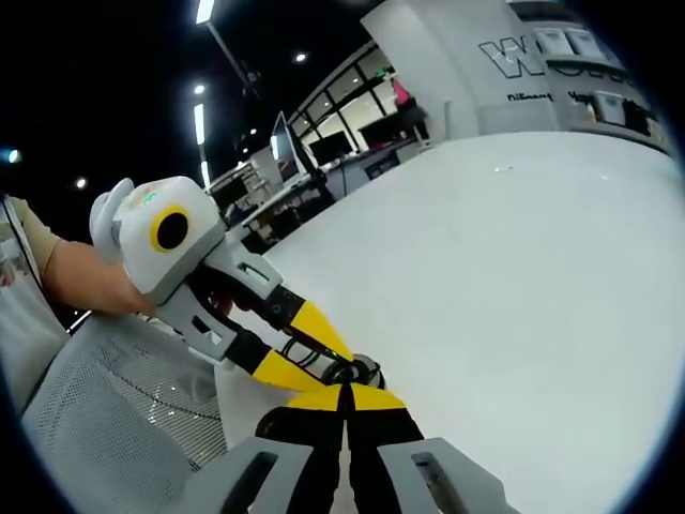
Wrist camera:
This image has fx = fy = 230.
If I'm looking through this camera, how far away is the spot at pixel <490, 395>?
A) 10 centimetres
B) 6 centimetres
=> A) 10 centimetres
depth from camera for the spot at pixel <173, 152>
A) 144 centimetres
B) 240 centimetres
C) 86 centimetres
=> B) 240 centimetres
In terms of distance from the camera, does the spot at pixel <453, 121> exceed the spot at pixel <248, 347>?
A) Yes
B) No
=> A) Yes
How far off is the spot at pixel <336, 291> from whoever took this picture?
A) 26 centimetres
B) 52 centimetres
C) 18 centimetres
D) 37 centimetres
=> A) 26 centimetres
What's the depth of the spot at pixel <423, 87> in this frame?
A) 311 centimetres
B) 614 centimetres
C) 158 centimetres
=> C) 158 centimetres
